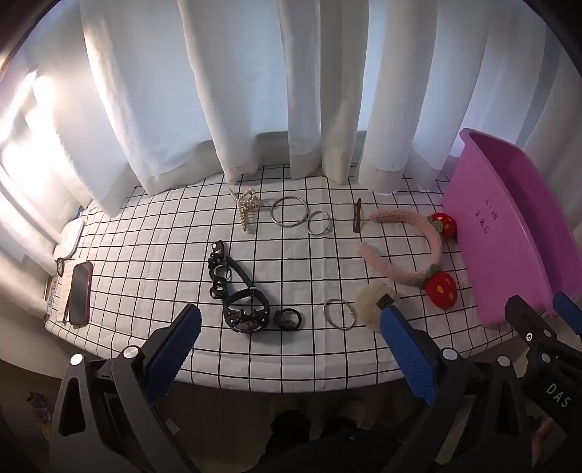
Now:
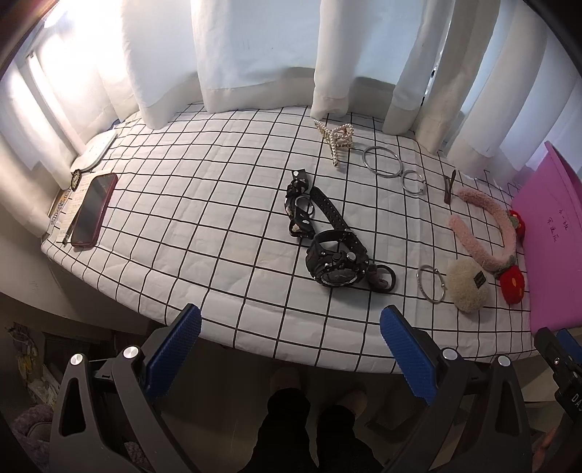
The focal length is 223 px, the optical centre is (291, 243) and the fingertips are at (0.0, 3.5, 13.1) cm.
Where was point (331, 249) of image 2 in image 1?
[246, 303]
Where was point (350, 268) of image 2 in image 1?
[250, 320]
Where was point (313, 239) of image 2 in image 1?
[225, 302]
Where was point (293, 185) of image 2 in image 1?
[211, 258]
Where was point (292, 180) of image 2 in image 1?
[211, 253]
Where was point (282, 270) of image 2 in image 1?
[214, 325]
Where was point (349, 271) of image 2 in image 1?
[250, 323]
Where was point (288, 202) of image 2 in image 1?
[211, 272]
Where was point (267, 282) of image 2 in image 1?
[205, 335]
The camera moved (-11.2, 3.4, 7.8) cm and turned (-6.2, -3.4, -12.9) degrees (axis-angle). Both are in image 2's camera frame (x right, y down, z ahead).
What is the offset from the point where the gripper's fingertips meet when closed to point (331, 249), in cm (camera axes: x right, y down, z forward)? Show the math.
In image 1: (246, 303)
Lens distortion: small
Without the rotation = (246, 303) rotated by (6.2, 3.4, 12.9) degrees = (251, 268)
Shift in x = 251 - 331 = -80 px
Pixels from centre = 251 - 291 = -40 px
Depth = (focal length · move right - pixels from centre · move ahead) / shift = (223 · (-11.2) - (-40) · 7.8) / (-80) = (-2497.6 - (-312)) / (-80) = -2185.6 / (-80) = 27.3 cm
Right of the camera = (x - centre x) · depth / focal length = (331 - 291) · 27.3 / 223 = 4.9 cm
Down from the camera = (y - centre y) · depth / focal length = (249 - 243) · 27.3 / 223 = 0.7 cm
From the fingertips = (right, down, depth) - fingertips = (4.9, 0.7, 27.3) - (0.0, 3.5, 13.1) = (4.9, -2.8, 14.2) cm
Would closing now pinch that exact spot? no
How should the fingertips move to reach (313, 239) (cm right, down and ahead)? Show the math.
In image 1: (225, 302)
Lens distortion: small
Without the rotation = (225, 302) rotated by (6.2, 3.4, 12.9) degrees = (232, 262)
Shift in x = 232 - 313 = -81 px
Pixels from centre = 232 - 291 = -59 px
Depth = (focal length · move right - pixels from centre · move ahead) / shift = (223 · (-11.2) - (-59) · 7.8) / (-81) = (-2497.6 - (-460.2)) / (-81) = -2037.4 / (-81) = 25.2 cm
Right of the camera = (x - centre x) · depth / focal length = (313 - 291) · 25.2 / 223 = 2.5 cm
Down from the camera = (y - centre y) · depth / focal length = (239 - 243) · 25.2 / 223 = -0.5 cm
From the fingertips = (right, down, depth) - fingertips = (2.5, -0.5, 25.2) - (0.0, 3.5, 13.1) = (2.5, -4.0, 12.1) cm
Would closing now pinch that exact spot? no
